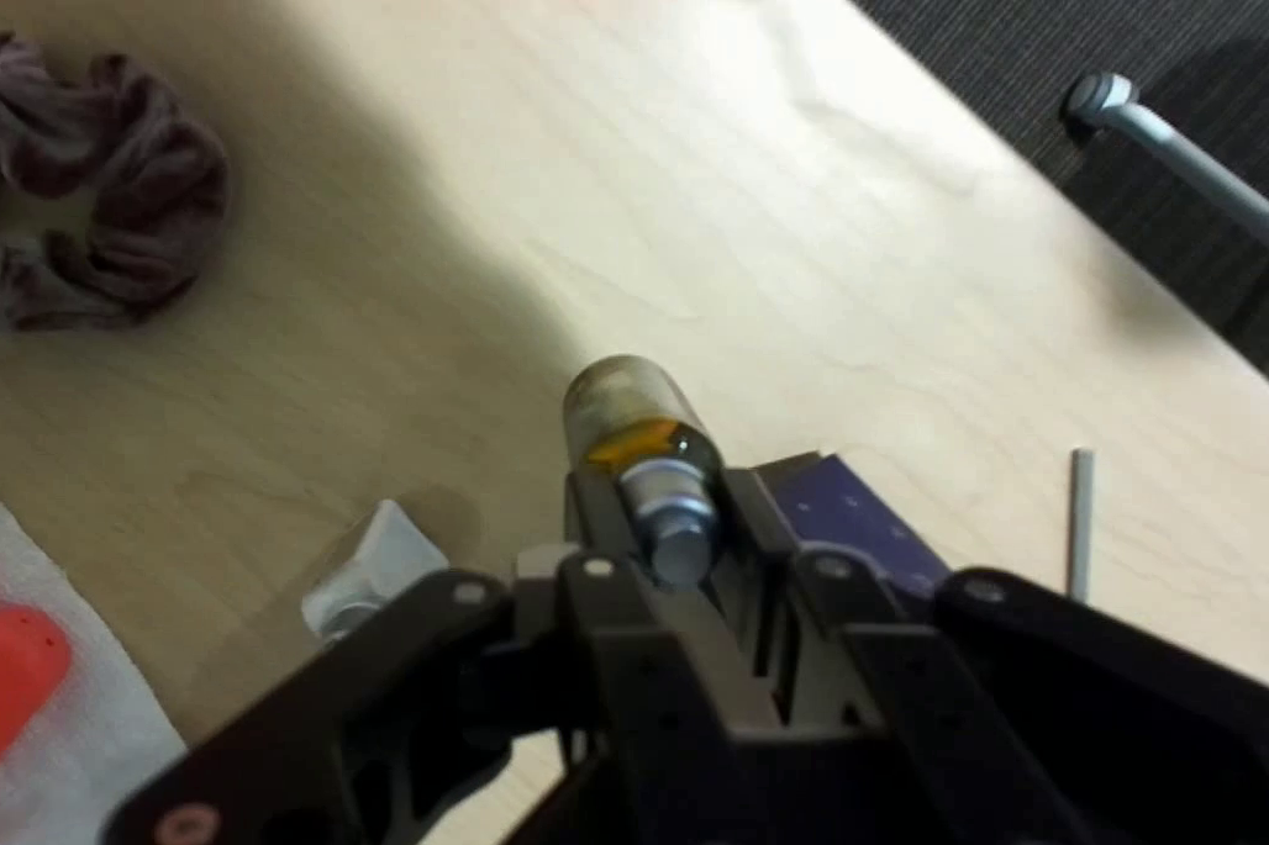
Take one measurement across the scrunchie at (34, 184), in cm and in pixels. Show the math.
Actual span ≈ 6.8 cm
Edge pixels: (6, 328), (55, 80)
Span in the image = √((55 - 6)² + (328 - 80)²) = 253 px
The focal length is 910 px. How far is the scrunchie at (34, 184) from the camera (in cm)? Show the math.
Distance = focal length · actual span / span in the image = 910 · 6.8 / 253 = 24.5 cm
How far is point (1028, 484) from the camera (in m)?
0.279
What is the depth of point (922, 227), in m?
0.260
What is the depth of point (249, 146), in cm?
25.8
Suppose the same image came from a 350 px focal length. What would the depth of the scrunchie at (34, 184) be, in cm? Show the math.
Distance = focal length · actual span / span in the image = 350 · 6.8 / 253 = 9.4 cm
